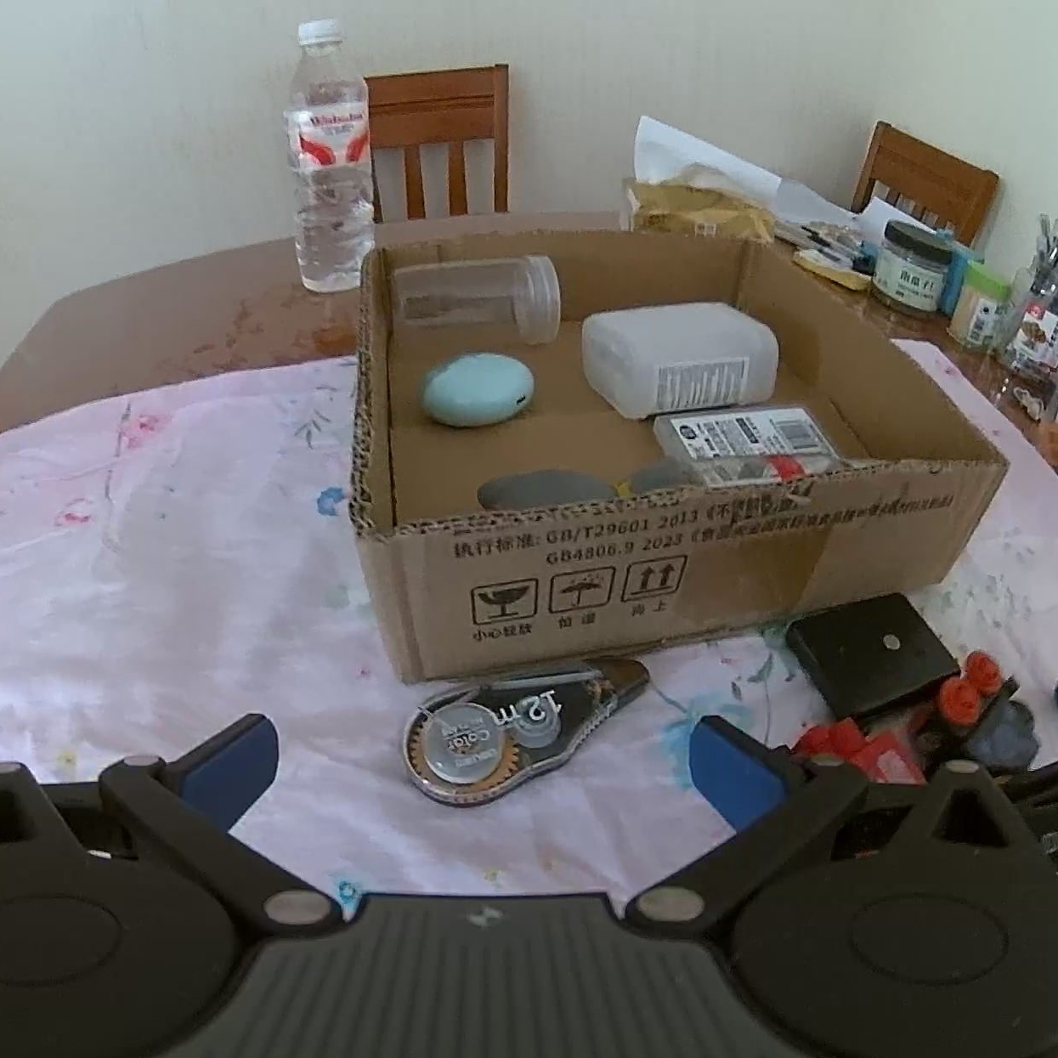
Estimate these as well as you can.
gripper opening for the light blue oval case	0.052 m
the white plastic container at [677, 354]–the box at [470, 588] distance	0.165 m
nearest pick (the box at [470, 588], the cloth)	The box
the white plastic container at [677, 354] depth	0.270 m
